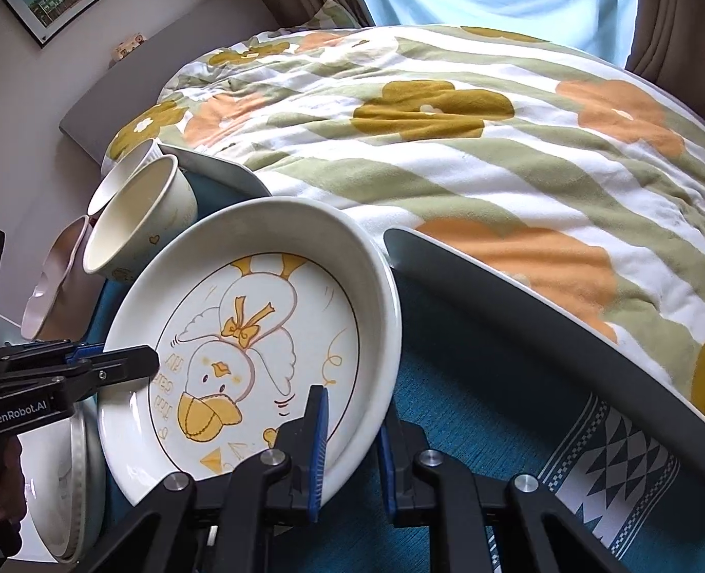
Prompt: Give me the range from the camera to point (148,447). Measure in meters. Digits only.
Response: 0.131

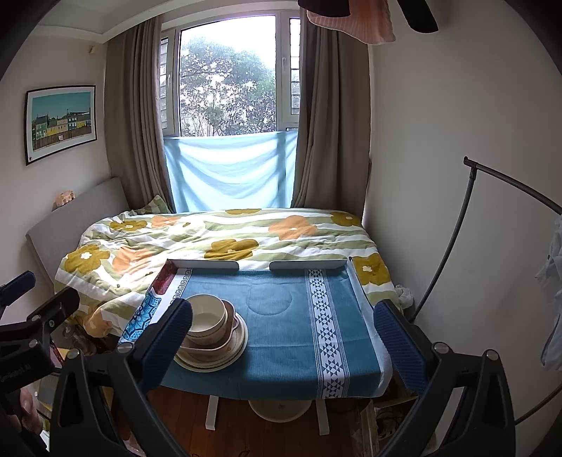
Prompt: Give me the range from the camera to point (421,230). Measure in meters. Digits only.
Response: 0.866

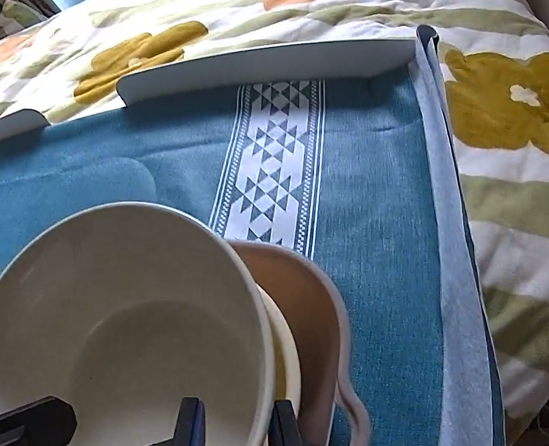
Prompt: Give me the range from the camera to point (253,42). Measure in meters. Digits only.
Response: 0.672

